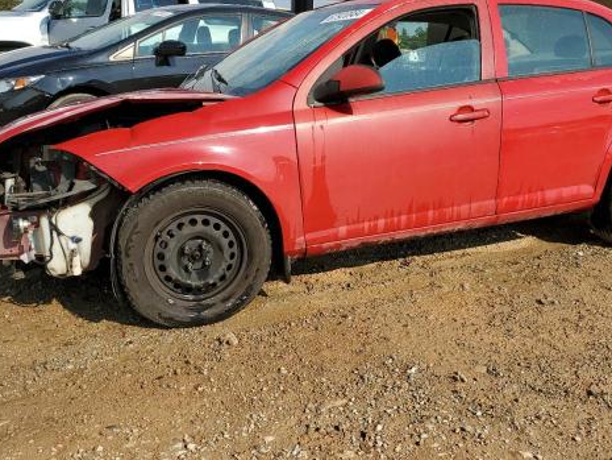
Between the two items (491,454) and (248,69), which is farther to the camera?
(248,69)

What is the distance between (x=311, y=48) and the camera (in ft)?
12.1

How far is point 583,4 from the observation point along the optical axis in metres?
4.25

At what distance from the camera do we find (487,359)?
309 centimetres

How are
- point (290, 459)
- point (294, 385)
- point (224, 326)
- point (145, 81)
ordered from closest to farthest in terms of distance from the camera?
point (290, 459), point (294, 385), point (224, 326), point (145, 81)

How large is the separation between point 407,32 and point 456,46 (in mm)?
308

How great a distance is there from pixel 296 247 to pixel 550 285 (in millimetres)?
1595

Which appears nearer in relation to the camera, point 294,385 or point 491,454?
point 491,454

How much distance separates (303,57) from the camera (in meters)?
3.63

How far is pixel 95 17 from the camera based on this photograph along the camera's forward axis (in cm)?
1052

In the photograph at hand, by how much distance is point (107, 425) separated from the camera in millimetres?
2644

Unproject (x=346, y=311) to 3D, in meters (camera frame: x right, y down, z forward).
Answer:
(0.23, 0.45, 3.61)

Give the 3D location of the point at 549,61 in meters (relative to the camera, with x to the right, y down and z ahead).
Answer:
(1.54, -1.07, 4.07)

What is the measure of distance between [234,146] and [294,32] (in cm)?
121

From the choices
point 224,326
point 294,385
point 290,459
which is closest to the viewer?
point 290,459

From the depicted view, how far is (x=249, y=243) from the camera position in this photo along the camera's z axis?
3.45 meters

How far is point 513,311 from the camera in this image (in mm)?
3595

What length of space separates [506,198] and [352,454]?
215 cm

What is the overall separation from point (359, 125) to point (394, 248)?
1.32m

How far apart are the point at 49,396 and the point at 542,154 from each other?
9.98 feet

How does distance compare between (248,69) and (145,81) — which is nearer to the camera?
(248,69)

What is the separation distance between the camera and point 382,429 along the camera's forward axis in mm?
2567

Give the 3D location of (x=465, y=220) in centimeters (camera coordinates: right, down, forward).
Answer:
(96, -6, 393)
